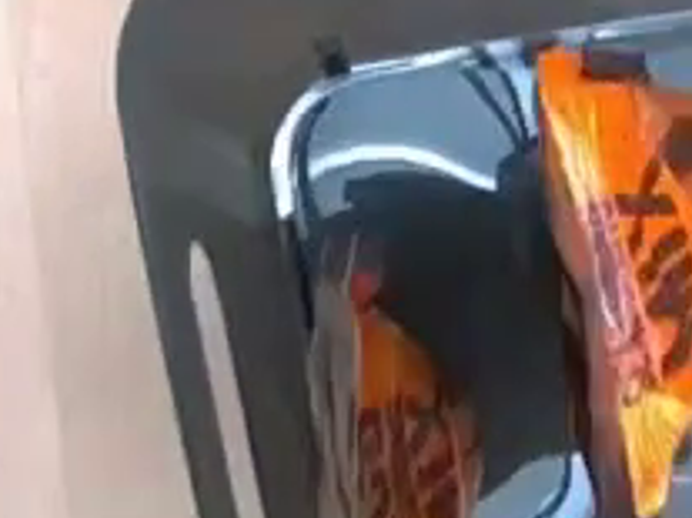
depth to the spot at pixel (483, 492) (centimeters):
22.6
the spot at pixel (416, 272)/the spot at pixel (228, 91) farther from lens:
spot at pixel (416, 272)
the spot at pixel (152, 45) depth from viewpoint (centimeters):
15.1
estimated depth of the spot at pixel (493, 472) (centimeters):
22.6
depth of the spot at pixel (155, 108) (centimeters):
15.3
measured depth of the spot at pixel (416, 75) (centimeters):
22.5
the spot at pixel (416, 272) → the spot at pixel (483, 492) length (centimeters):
4.9
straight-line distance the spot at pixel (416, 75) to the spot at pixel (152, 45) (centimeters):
8.4
